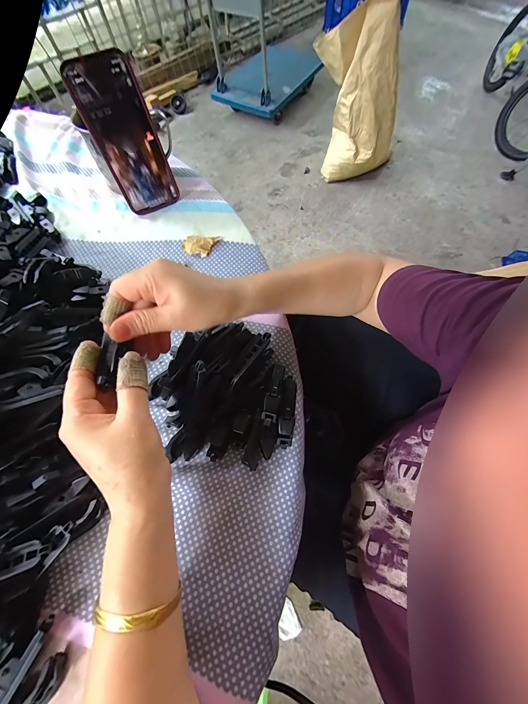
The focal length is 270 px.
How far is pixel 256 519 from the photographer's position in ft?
0.816

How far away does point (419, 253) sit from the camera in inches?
54.63

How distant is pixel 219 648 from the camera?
213 millimetres

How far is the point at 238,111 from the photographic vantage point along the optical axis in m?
1.856

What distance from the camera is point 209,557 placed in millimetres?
239

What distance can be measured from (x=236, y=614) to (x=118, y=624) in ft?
0.326

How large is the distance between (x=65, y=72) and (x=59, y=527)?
18.36 inches

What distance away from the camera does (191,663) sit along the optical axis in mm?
210

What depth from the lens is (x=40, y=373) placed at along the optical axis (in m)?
0.260

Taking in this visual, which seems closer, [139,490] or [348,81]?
[139,490]

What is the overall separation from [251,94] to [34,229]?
2070 mm

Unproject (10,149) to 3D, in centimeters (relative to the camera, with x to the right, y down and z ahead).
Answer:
(-43.1, -34.4, 46.1)

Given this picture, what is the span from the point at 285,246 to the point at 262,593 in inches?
56.00

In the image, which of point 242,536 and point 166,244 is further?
point 166,244

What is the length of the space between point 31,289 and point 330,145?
195.7 cm

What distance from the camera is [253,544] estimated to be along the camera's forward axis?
24.1 centimetres

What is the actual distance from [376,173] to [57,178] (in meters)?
1.707

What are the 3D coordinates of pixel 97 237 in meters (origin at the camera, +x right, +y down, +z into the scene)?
(-0.241, -0.166, 0.393)

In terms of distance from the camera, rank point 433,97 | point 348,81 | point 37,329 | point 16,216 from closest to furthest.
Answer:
point 37,329, point 16,216, point 348,81, point 433,97

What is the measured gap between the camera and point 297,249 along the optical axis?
1.428m

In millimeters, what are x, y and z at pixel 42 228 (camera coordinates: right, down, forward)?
(-309, -172, 379)

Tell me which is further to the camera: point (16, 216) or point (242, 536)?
point (16, 216)

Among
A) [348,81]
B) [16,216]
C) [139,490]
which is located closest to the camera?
[139,490]
